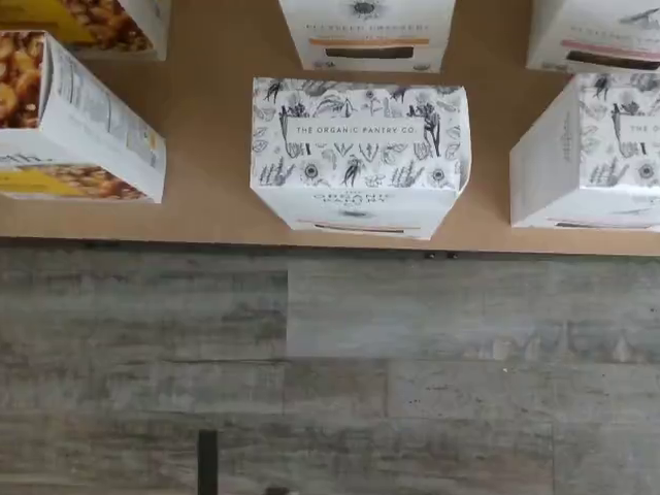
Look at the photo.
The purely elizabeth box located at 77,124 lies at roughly 15.1 in from the camera.
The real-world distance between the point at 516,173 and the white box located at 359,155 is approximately 8.0 in.
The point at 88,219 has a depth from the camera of 21.5 in.
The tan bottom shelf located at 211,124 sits 21.5 in from the camera.
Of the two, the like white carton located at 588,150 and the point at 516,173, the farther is the point at 516,173.
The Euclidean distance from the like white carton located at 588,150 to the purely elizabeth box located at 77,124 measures 11.8 in.
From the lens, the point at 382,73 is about 21.3 in away.
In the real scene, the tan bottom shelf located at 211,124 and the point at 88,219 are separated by 5.4 in, point to point.
